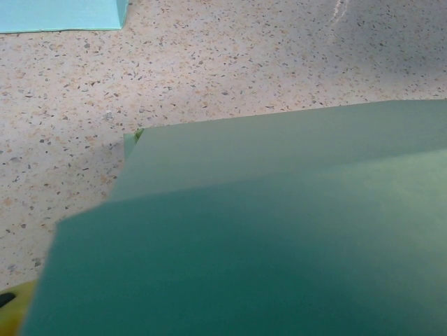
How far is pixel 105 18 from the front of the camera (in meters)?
0.21

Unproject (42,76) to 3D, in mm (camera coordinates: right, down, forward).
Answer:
(-123, -62, 183)

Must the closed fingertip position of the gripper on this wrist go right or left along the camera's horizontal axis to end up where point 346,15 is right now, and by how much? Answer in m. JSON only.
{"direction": "right", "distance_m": 0.124}

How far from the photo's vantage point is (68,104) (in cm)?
17.5

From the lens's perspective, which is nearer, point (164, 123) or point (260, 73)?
point (164, 123)

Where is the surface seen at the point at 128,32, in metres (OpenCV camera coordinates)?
(-0.076, -0.109, 0.216)

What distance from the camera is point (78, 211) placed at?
143 mm

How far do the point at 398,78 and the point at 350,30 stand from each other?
0.222 ft

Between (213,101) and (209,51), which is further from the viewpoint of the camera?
(209,51)

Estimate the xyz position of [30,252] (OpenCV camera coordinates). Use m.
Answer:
(-0.094, 0.041, 0.131)

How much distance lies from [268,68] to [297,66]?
1.06 inches

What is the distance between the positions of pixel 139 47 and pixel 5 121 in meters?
0.10

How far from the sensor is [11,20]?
0.20 m

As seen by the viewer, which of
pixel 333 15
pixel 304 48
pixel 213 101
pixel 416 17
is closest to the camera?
pixel 213 101

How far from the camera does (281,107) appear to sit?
20.0cm

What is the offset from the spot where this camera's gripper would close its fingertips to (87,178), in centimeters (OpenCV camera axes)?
(-7.8, -2.8, 6.0)

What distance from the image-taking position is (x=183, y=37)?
222 mm

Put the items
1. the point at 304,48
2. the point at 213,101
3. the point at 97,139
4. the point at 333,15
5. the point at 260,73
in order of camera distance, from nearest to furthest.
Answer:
the point at 97,139
the point at 213,101
the point at 260,73
the point at 304,48
the point at 333,15

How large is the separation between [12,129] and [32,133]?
0.01m

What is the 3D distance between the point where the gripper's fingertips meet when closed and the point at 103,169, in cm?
10.1

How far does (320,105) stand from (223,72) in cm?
7.8

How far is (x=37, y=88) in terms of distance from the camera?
0.582ft

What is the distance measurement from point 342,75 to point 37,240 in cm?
24.2

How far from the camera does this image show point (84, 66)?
192 mm

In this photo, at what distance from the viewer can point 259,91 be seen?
8.05 inches

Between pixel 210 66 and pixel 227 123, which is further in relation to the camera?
pixel 210 66
